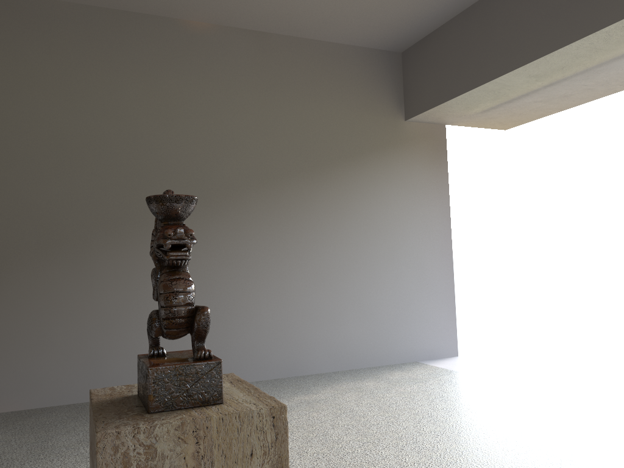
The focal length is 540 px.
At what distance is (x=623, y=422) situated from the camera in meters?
3.00

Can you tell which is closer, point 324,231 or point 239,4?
point 239,4

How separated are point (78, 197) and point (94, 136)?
1.58 ft

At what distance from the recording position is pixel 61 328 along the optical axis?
3.91 metres

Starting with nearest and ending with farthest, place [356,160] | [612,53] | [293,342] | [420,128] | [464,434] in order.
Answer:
[464,434]
[612,53]
[293,342]
[356,160]
[420,128]

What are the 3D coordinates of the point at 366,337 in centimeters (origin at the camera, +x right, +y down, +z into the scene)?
(50, 99, 491)

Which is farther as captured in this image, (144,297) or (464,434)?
(144,297)

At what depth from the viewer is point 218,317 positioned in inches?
172

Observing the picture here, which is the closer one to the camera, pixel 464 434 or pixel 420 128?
pixel 464 434

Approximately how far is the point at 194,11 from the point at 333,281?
2540 mm

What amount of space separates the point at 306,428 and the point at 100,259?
2035 millimetres

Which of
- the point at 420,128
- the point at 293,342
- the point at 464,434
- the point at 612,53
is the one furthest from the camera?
the point at 420,128

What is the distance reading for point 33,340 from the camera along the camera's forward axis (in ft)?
12.6

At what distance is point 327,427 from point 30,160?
110 inches

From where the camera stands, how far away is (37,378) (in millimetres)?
3824

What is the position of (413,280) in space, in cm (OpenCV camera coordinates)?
(97, 49, 517)

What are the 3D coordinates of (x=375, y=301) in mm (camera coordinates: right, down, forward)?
(587, 670, 4980)

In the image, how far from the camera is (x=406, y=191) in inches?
205

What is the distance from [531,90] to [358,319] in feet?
8.01

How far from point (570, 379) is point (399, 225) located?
1935mm

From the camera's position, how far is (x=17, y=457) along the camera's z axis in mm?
2781

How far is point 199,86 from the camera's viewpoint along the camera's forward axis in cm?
447

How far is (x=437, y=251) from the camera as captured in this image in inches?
209
